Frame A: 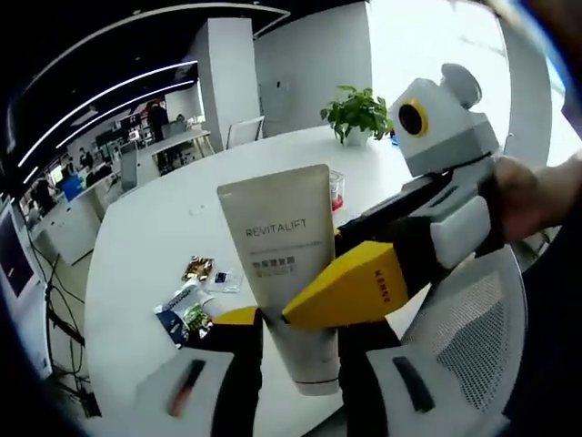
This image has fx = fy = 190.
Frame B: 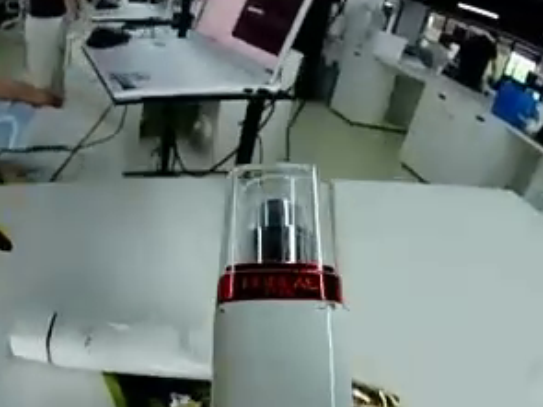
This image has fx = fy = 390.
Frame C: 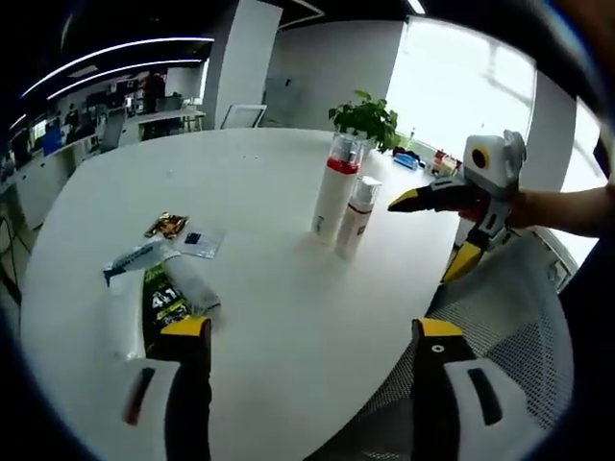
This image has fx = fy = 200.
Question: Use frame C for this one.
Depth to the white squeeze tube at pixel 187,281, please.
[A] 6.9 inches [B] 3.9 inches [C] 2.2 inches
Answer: A

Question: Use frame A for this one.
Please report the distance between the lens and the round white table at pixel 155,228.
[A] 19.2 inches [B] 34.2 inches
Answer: A

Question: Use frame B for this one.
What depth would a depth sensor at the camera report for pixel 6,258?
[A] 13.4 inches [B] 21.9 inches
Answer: A

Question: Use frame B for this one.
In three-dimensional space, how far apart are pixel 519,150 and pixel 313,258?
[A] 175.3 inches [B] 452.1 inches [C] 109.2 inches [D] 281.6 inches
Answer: C

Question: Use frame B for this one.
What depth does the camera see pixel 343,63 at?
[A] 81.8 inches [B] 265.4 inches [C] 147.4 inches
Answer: C

